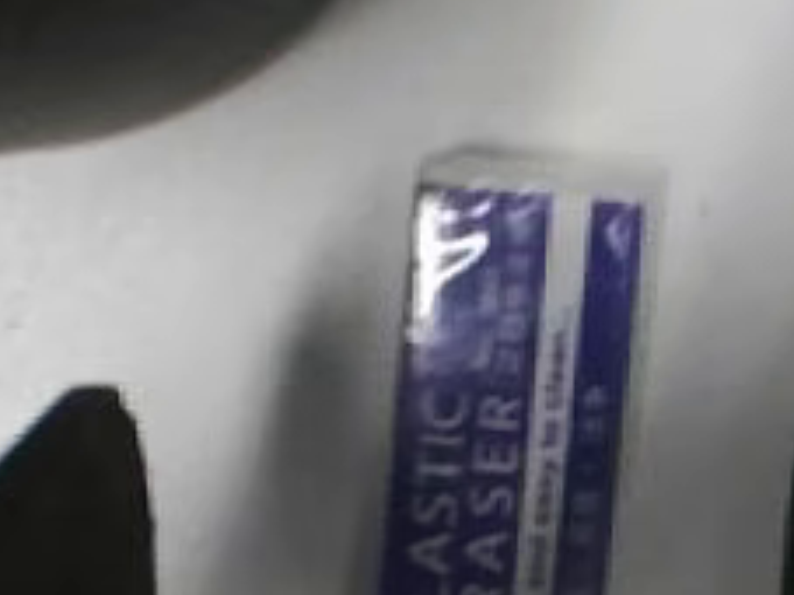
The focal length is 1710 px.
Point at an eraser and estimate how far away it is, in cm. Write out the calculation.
Pixel: (526, 306)
Edge pixels: (396, 425), (623, 446)
Span in the image = sqrt((623 - 396)**2 + (446 - 425)**2) = 228 px
True span ~ 1.8 cm
Distance from the camera = focal length * true span / span in the image = 1710 * 1.8 / 228 = 13.5 cm
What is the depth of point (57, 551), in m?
0.095
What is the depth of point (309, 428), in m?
0.142
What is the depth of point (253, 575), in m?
0.143
